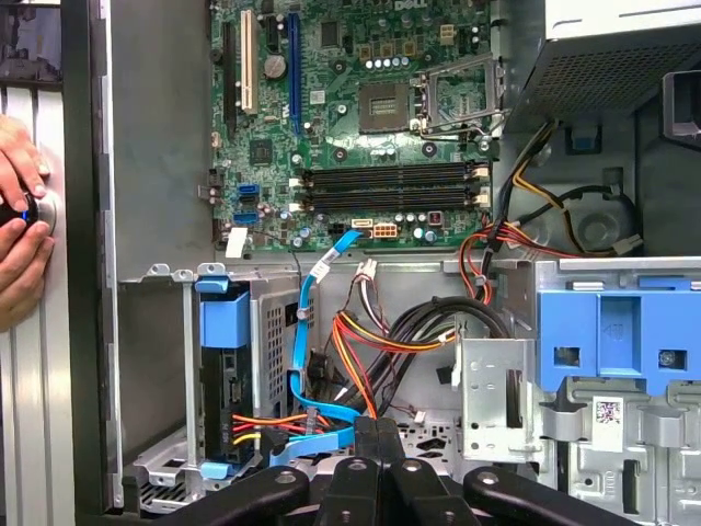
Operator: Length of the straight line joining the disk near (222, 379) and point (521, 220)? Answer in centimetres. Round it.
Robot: 26 cm
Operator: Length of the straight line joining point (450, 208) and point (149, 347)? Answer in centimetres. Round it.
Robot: 25 cm
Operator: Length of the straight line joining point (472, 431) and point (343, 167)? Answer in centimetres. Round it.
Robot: 24 cm
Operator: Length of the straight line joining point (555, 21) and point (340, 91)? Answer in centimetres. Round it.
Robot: 20 cm
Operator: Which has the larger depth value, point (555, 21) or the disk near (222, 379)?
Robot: the disk near (222, 379)
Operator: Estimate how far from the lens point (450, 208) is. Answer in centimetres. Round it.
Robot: 35 cm
